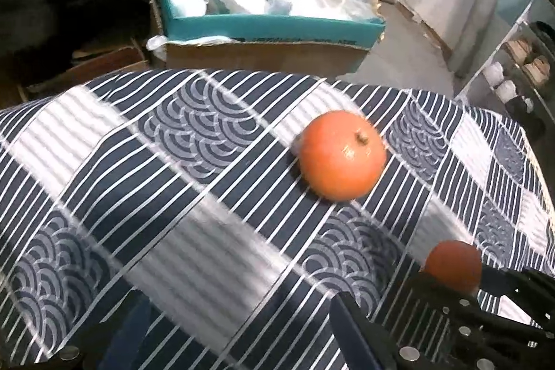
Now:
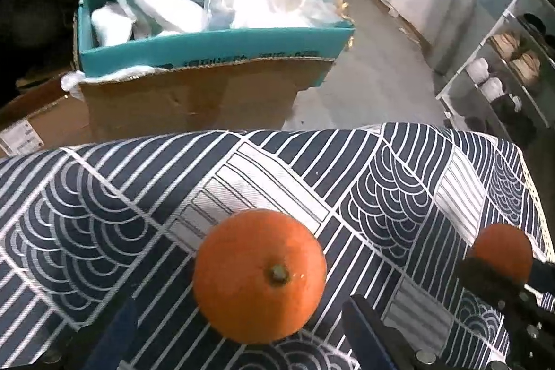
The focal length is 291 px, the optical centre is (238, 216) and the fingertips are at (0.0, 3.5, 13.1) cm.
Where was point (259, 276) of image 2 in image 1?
[351, 138]
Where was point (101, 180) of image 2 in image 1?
[224, 91]
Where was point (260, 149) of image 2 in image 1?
[332, 87]
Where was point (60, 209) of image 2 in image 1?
[190, 106]
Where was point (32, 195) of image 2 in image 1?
[165, 95]
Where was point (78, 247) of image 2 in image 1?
[204, 134]
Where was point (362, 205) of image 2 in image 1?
[399, 137]
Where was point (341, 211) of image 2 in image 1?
[385, 137]
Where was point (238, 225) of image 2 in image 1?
[331, 116]
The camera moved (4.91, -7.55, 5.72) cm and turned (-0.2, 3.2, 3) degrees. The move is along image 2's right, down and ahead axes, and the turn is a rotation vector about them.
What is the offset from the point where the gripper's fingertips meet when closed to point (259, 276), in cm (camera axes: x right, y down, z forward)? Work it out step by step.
In image 1: (351, 138)
Lens distortion: too large to triangulate
Estimated depth ≈ 11.0 cm
Right of the camera = (x - centre x) · depth / focal length = (259 - 238) · 11.0 / 291 = 0.8 cm
Down from the camera = (y - centre y) · depth / focal length = (276 - 216) · 11.0 / 291 = 2.3 cm
From the fingertips = (right, down, depth) - fingertips = (0.8, 2.3, 11.0) - (0.0, 3.5, 13.1) = (0.8, -1.2, -2.1) cm
Is that point where the fingertips would close? maybe
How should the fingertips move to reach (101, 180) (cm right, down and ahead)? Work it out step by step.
In image 1: (224, 91)
Lens distortion: too large to triangulate
Estimated depth ≈ 14.9 cm
Right of the camera ≈ -7.6 cm
Down from the camera ≈ -2.0 cm
From the fingertips = (right, down, depth) - fingertips = (-7.6, -2.0, 14.9) - (0.0, 3.5, 13.1) = (-7.6, -5.5, 1.8) cm
Is that point where the fingertips would close? no
